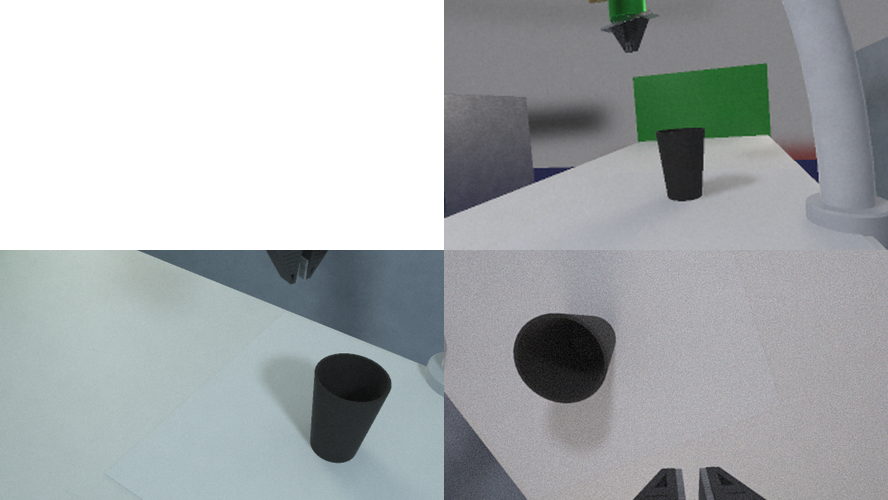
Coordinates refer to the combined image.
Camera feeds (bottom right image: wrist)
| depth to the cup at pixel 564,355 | 292 millimeters |
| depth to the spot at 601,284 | 302 millimeters |
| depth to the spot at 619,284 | 302 millimeters |
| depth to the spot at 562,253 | 291 millimeters |
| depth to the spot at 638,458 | 378 millimeters |
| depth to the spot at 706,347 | 327 millimeters |
